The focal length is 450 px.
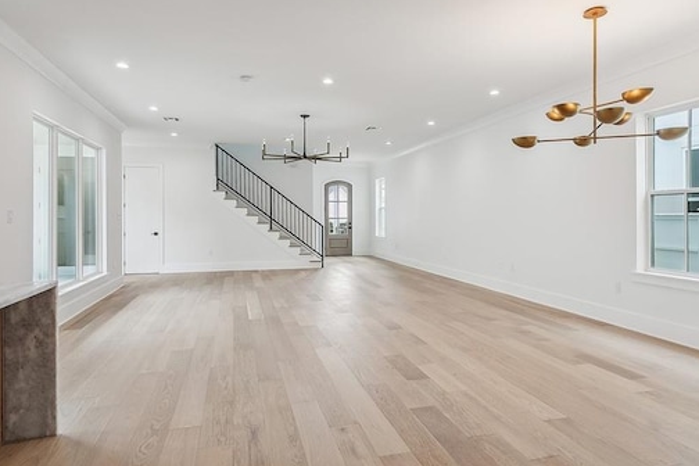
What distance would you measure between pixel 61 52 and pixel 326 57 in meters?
2.63

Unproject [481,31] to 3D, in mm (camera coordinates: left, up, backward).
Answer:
(-1184, 1805, -3889)

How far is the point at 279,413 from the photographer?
9.68 feet

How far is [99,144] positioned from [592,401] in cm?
708

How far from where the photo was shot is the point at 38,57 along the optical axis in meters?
4.41

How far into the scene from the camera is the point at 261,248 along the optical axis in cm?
1053

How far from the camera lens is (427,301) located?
6.57m

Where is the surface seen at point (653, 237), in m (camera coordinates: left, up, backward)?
(-3.33, -0.05, -4.88)

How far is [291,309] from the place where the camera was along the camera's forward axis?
238 inches

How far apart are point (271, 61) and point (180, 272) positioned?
6.78 m

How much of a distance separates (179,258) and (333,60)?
709 centimetres

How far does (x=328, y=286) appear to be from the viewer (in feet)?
26.4

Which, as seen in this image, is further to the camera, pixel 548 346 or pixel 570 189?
pixel 570 189

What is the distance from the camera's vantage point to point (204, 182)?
10.3 m

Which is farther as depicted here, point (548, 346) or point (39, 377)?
point (548, 346)

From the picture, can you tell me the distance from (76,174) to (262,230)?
4.79 metres

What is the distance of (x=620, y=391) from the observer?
3.28 metres

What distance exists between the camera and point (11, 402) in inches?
104

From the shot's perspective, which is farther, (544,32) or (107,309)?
(107,309)

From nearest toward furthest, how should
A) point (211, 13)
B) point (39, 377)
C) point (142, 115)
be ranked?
point (39, 377) < point (211, 13) < point (142, 115)

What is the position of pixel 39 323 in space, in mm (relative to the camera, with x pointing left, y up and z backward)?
(1821, -530, -2660)

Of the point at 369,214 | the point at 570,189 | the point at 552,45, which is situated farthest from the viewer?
the point at 369,214

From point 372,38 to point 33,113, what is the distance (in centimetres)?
360
